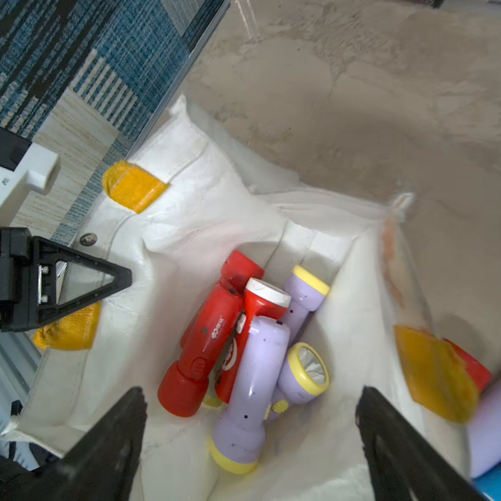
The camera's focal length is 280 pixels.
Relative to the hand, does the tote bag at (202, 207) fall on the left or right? left
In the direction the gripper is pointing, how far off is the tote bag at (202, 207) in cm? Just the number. 16.7
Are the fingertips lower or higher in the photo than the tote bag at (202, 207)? lower
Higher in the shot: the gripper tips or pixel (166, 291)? pixel (166, 291)
